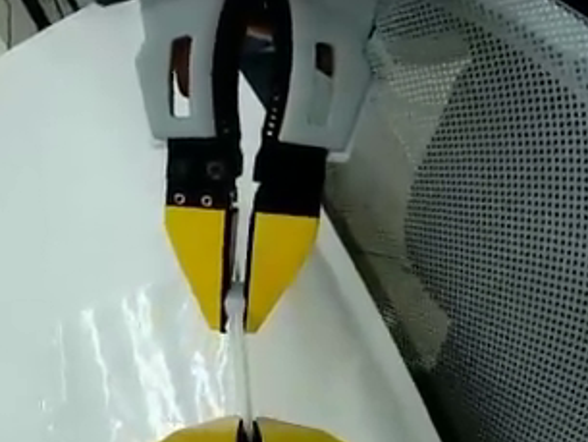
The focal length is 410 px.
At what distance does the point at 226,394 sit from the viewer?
221 millimetres

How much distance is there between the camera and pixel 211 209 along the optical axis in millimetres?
136

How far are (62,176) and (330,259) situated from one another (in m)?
0.27

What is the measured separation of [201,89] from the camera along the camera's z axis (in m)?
0.12

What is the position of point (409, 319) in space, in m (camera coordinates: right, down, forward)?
(0.078, 0.064, 0.258)

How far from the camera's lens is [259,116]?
0.34 m

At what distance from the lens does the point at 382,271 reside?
275 mm

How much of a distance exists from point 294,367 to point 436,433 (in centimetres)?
9.2

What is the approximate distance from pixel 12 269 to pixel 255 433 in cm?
30.5

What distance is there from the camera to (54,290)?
275 mm

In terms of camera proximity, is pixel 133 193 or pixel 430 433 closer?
pixel 430 433

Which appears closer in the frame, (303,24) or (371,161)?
(303,24)

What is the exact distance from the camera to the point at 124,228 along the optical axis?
0.30 meters

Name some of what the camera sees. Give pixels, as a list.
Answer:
- clear plastic zip bag (174, 354)
- grey mesh chair (579, 286)

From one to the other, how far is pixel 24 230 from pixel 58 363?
146mm

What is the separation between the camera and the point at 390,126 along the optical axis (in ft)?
0.85

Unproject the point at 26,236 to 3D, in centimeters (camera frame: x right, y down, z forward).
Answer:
(-24.1, 1.3, 31.1)

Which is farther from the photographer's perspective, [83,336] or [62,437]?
[83,336]
